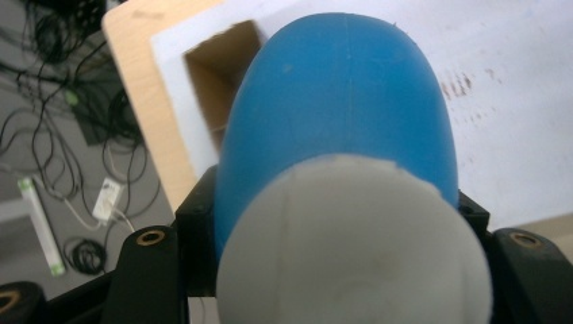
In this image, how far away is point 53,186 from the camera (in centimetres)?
149.1

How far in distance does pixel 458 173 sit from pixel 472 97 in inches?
4.78

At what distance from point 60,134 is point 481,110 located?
67.75 inches

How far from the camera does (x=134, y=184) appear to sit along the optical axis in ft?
4.572

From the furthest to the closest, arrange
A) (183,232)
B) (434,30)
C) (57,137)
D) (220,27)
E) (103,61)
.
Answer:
(57,137), (103,61), (220,27), (434,30), (183,232)

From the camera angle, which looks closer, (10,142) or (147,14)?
(147,14)

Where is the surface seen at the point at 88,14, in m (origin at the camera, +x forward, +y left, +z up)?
(1.285, 0.876, 0.657)

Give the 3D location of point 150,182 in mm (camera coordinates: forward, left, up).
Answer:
(1375, 640, -96)

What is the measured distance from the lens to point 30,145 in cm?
147.8

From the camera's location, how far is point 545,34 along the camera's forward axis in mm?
429

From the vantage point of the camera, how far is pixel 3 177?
1545 millimetres

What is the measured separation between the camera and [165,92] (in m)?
0.559

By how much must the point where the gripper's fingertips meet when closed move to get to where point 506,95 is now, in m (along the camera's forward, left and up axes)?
(0.336, -0.329, 0.112)

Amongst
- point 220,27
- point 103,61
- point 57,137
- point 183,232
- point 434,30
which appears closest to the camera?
point 183,232

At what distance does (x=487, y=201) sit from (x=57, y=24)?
1756 millimetres

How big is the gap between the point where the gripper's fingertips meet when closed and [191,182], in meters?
0.508

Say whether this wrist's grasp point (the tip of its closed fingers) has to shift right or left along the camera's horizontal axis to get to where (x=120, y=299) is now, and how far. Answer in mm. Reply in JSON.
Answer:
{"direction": "left", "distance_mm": 44}

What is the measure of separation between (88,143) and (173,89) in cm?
112.4

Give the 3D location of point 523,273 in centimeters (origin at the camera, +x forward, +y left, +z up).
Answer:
(6.6, -5.4, -2.5)

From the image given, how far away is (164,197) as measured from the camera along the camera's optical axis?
54.20 inches

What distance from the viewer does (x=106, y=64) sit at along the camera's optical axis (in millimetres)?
1298

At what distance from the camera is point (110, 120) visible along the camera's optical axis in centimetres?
134.0

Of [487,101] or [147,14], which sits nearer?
[487,101]

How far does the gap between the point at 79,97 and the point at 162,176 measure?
1.098m

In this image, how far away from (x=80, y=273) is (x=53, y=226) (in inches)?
11.31

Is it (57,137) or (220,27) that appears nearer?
(220,27)

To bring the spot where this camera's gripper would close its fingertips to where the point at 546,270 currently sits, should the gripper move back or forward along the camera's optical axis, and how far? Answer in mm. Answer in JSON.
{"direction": "back", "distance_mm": 47}
